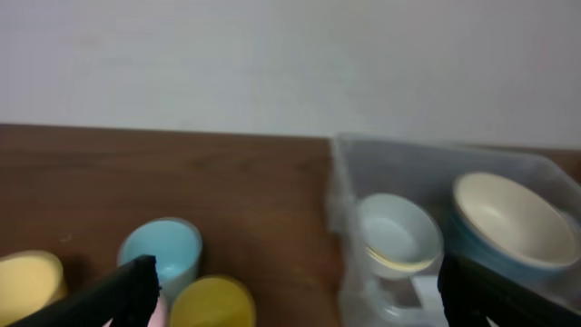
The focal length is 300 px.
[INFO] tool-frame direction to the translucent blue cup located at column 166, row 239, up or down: down
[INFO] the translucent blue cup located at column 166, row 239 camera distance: 34.5 cm
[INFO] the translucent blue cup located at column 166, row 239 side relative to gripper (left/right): left
